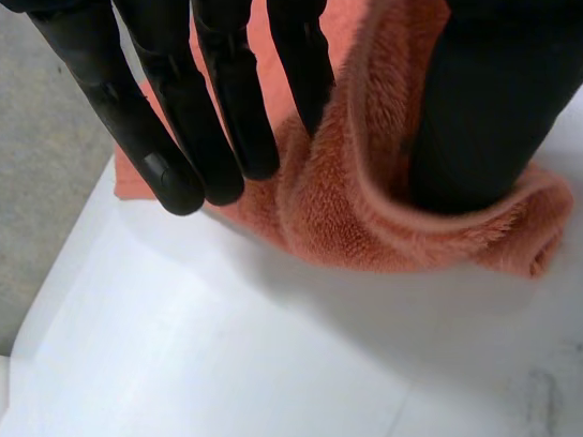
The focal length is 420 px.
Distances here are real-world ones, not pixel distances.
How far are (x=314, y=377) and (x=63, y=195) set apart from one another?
507 mm

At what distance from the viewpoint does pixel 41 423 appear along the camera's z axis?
12.23 inches

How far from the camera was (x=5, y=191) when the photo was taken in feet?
1.656

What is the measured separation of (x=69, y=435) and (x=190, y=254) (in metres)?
0.144

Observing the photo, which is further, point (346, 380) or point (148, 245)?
point (148, 245)

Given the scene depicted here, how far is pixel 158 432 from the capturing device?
0.193 metres

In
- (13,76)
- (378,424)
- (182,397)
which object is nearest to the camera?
(378,424)

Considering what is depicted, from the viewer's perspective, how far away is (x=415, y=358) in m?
0.123

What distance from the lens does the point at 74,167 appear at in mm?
542

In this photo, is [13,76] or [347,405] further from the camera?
[13,76]

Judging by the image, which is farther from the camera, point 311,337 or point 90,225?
point 90,225

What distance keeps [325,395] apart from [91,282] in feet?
0.963

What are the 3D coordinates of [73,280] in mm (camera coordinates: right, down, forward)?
(-220, 62, 420)

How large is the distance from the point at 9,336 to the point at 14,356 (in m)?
0.054

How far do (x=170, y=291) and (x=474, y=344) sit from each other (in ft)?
0.571

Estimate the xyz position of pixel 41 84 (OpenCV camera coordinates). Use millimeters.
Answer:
(-301, -162, 502)

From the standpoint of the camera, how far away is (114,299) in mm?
303

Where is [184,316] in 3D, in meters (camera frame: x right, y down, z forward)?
(-0.056, 0.051, 0.218)

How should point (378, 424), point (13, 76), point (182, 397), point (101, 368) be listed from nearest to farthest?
1. point (378, 424)
2. point (182, 397)
3. point (101, 368)
4. point (13, 76)

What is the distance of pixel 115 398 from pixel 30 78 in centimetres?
42.8

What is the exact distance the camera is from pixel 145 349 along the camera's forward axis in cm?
23.4

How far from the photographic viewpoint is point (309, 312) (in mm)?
157

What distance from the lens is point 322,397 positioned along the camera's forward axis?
13.8 centimetres
